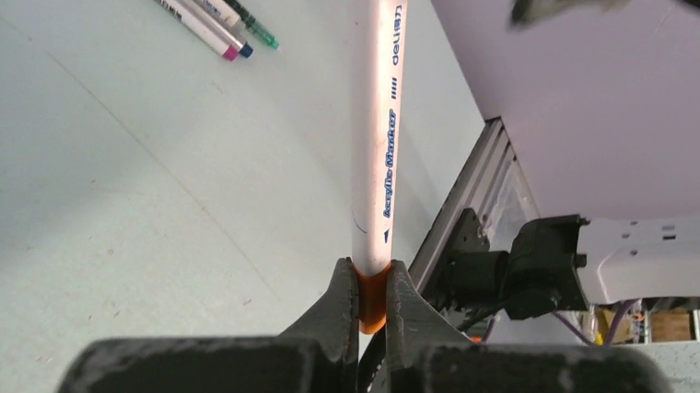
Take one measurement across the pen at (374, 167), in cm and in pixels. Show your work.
Actual size ≈ 1.2 cm
Edges: (351, 167), (396, 167)
Size in pixels = 396 - 351 = 45 px
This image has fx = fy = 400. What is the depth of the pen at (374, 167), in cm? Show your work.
Depth = focal length × actual size / size in pixels = 400 × 1.2 / 45 = 10.7 cm
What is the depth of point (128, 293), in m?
0.21
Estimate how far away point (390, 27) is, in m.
0.08
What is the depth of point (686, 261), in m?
0.29
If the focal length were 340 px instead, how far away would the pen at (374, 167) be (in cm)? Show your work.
Depth = focal length × actual size / size in pixels = 340 × 1.2 / 45 = 9.1 cm
